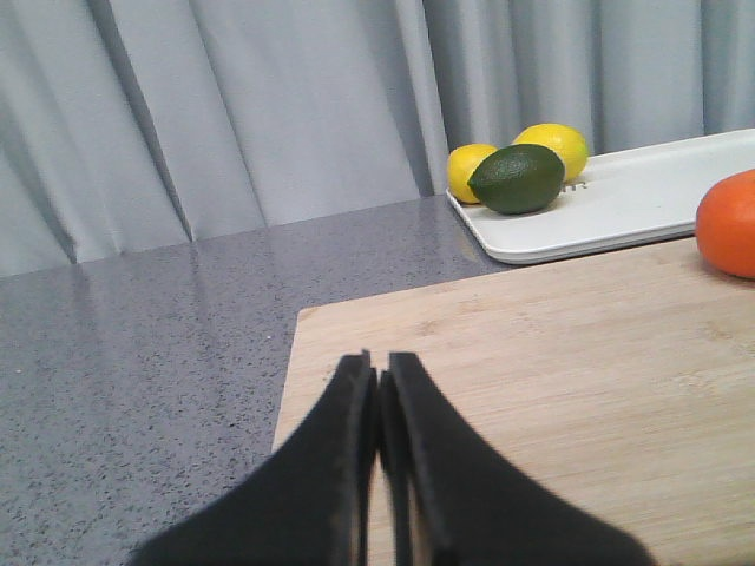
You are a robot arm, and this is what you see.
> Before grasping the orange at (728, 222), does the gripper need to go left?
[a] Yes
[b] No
b
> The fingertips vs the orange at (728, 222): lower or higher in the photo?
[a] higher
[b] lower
b
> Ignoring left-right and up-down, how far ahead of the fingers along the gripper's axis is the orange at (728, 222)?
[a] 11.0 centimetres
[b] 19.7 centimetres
b
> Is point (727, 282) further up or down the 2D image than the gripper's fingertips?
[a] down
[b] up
b
